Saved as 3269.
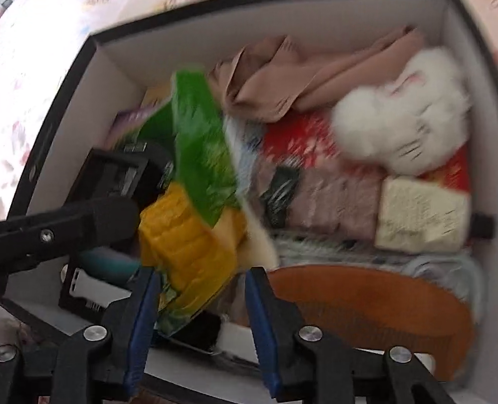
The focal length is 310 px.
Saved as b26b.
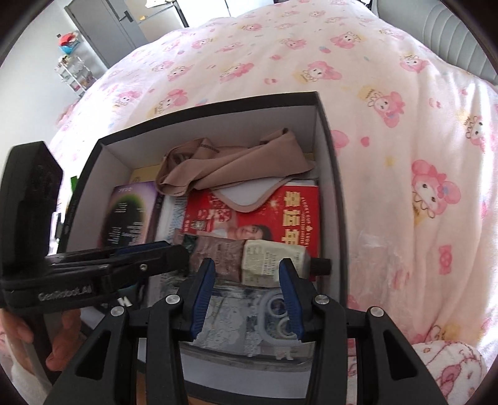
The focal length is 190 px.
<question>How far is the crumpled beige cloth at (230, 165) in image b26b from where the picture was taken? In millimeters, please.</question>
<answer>182 millimeters</answer>
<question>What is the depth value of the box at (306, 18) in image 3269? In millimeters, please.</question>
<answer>189 millimeters</answer>
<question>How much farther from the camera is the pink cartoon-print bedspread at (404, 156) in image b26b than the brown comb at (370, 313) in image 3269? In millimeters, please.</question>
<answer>46 millimeters</answer>
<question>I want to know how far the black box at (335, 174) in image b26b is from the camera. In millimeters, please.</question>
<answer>116 millimeters</answer>
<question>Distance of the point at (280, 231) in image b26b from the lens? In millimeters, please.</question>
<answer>172 millimeters</answer>
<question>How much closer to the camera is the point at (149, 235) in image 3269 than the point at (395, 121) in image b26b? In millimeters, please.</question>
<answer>60 millimeters</answer>
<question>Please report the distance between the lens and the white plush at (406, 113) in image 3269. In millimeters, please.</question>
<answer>141 millimeters</answer>
